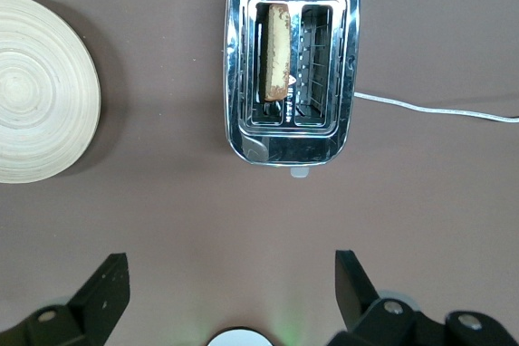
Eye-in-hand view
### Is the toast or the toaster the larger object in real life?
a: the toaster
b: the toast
a: the toaster

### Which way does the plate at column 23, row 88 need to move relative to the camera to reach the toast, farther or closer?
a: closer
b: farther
a: closer

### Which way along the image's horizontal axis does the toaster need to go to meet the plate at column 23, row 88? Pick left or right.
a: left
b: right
a: left

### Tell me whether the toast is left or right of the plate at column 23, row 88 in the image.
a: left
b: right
b: right

